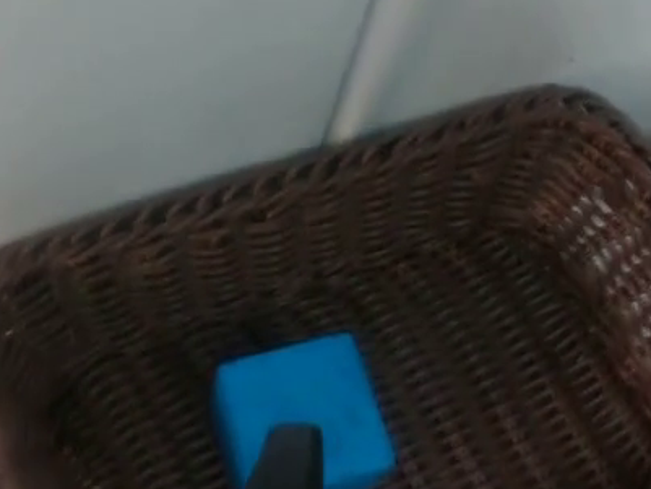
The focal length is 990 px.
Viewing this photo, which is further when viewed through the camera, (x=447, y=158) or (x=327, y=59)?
(x=447, y=158)

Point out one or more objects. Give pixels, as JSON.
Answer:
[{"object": "blue cube", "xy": [306, 415]}]

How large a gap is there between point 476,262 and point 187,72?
0.610 ft

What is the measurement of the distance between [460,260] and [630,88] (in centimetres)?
12.4

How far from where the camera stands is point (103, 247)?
347 millimetres

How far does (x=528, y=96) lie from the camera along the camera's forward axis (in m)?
0.412

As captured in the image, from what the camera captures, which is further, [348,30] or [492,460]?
[492,460]

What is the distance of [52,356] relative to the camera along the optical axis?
37.0cm

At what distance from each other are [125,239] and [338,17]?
0.353 feet

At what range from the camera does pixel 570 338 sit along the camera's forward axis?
43.3cm

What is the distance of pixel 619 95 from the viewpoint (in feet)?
1.572

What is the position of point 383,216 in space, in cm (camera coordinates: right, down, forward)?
(2.4, -1.1, 40.7)

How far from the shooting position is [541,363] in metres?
0.426

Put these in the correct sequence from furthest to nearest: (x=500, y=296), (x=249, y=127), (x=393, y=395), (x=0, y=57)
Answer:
(x=500, y=296)
(x=393, y=395)
(x=249, y=127)
(x=0, y=57)

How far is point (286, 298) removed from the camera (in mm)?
414

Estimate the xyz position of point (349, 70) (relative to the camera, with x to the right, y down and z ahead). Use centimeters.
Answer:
(0.9, -6.2, 35.1)

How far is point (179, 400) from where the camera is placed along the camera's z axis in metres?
0.393

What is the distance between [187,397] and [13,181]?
0.118 m
